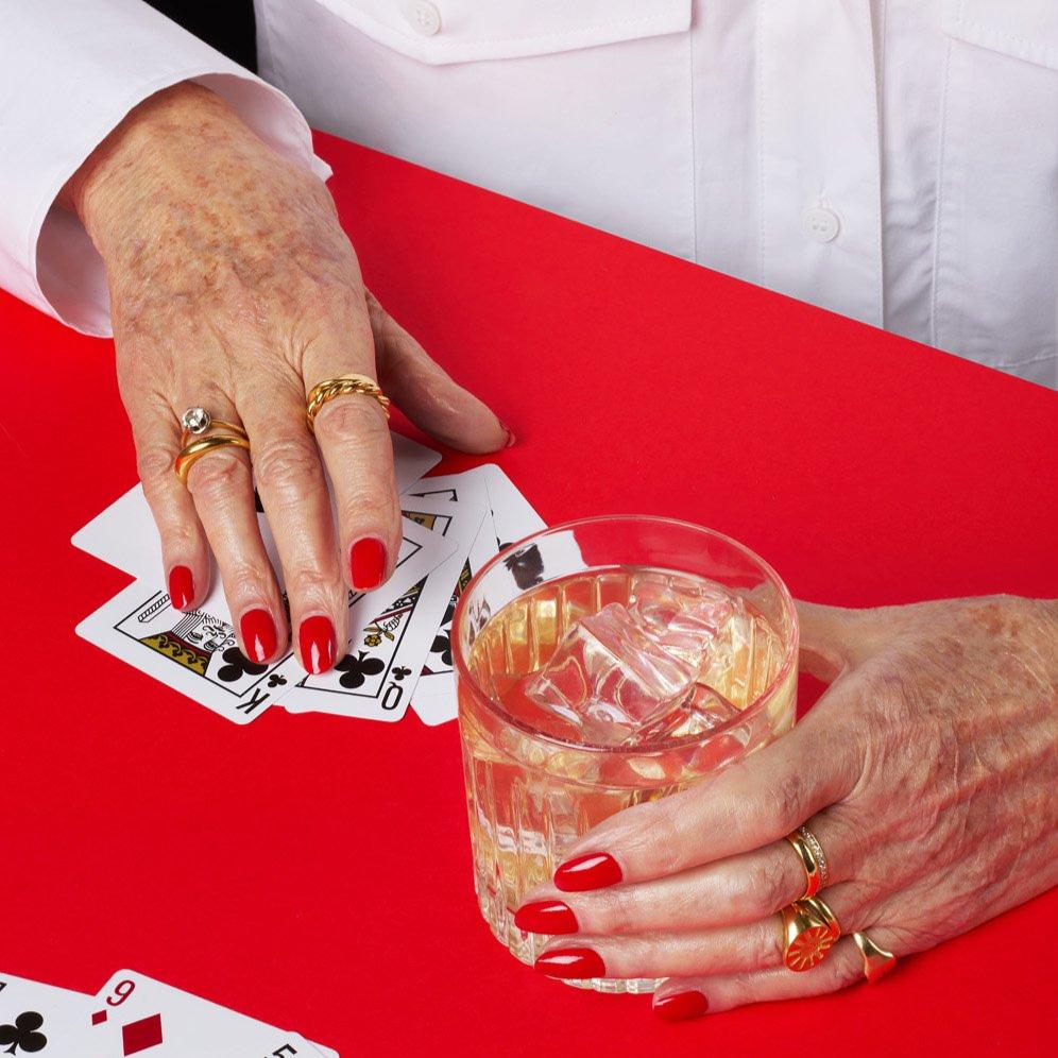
Question: Tell me the distance from the viewpoint to the gold ring located at <343, 390>. Measure in cm.
Answer: 57.7cm

Question: The ring with clear stone located at <204, 424> — depth? Measure in cm.
Answer: 58.1cm

Question: how far away is the shirt cuff from the camera in this shot
Measure in cm.
Answer: 68.0cm

Question: Using depth, how far is the shirt cuff located at <69, 239> from the glass tumbler located at <582, 762>? Measure in cm.
Answer: 32.2cm

Question: farther from camera: the fanned playing card located at <215, 640> or the glass tumbler?
Answer: the fanned playing card

Question: How far does the playing card located at <141, 535> sit from point <214, 444>? Measure in cm.
Answer: 4.1cm

Question: Is the playing card located at <141, 535> in excess of 30cm from the lens? True or false?
Answer: true

Question: How far does the ring with clear stone located at <204, 424> sit from the fanned playing card located at <215, 640>? Measure in cm.
Answer: 6.1cm

